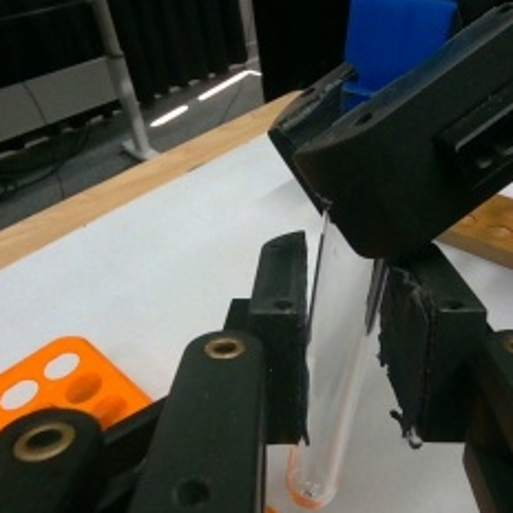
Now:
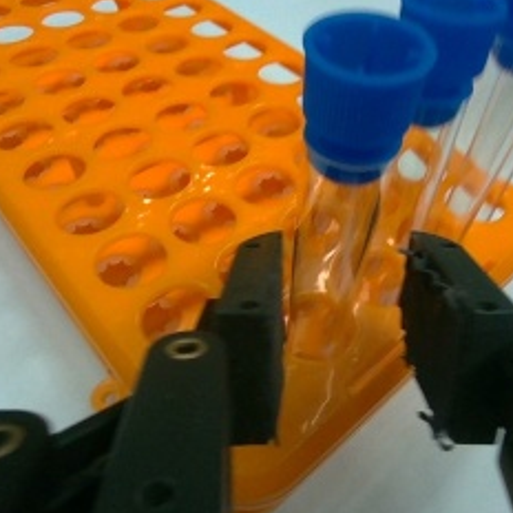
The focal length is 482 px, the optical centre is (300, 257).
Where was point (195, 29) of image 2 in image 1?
hidden
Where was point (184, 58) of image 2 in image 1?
hidden
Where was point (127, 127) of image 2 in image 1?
out of view
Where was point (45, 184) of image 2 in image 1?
out of view
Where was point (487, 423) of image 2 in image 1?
on the gripper
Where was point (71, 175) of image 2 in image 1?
out of view
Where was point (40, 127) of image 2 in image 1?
out of view
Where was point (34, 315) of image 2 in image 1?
out of view
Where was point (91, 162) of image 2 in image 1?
out of view
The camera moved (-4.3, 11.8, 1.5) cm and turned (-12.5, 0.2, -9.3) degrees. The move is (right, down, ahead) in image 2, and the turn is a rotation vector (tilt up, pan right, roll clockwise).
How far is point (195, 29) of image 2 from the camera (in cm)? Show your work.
In image 1: hidden, so can't triangulate
Depth ≈ 20.8 cm
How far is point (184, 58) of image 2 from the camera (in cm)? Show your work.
In image 1: hidden, so can't triangulate
Depth ≈ 18.7 cm
